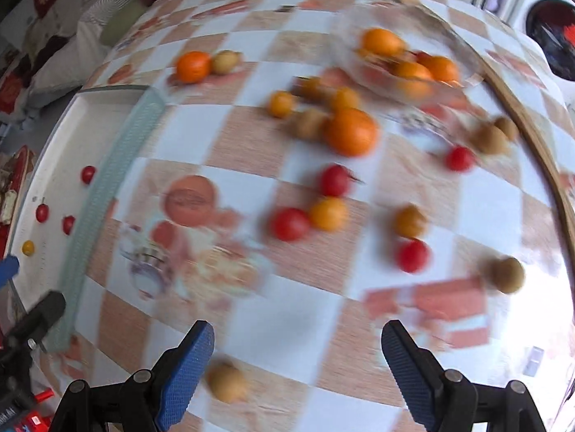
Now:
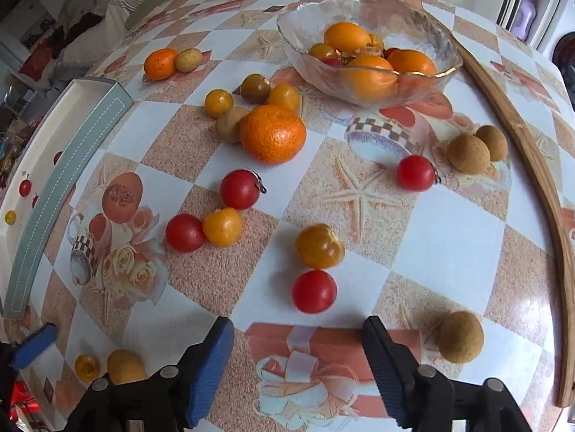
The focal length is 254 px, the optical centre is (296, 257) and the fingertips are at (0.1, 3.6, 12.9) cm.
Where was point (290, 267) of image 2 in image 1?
[386, 241]
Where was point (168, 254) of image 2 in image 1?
[269, 247]
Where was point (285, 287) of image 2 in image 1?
[387, 257]
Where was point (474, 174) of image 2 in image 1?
[495, 154]
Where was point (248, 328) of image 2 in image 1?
[361, 297]
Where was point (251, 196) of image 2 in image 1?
[346, 185]
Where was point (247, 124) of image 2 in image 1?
[336, 125]
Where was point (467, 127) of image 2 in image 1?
[482, 115]
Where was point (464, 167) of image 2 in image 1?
[489, 150]
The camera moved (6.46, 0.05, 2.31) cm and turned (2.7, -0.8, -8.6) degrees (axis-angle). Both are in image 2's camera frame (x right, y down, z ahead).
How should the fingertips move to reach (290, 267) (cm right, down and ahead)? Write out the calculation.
Match in image 1: (386, 241)
Lens distortion: small
With the camera's turn undone = (386, 241) rotated by (-2.7, 0.8, 8.6) degrees = (390, 267)
Shift in x = 390 − 290 = 100 px
Pixels from centre = 390 − 296 = 94 px
Depth = (focal length × move right − pixels from centre × move ahead) / shift = (254 × 6.46 − 94 × 2.31) / 100 = (1640.84 − 217.14) / 100 = 1423.7 / 100 = 14.2 cm
Right of the camera = (x − centre x) × depth / focal length = (290 − 296) × 14.2 / 254 = -0.3 cm
Down from the camera = (y − centre y) × depth / focal length = (267 − 257) × 14.2 / 254 = 0.6 cm
From the fingertips = (right, down, depth) − fingertips = (-0.3, 0.6, 14.2) − (0.1, 3.6, 12.9) = (-0.4, -3.0, 1.3) cm
Between the fingers? no
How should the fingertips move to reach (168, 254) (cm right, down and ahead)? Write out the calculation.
Match in image 1: (269, 247)
Lens distortion: too large to triangulate
Depth by eye ≈ 14.4 cm
Right of the camera ≈ -8.0 cm
Down from the camera ≈ -0.2 cm
From the fingertips = (right, down, depth) − fingertips = (-8.0, -0.2, 14.4) − (0.1, 3.6, 12.9) = (-8.1, -3.8, 1.5) cm
Between the fingers? no
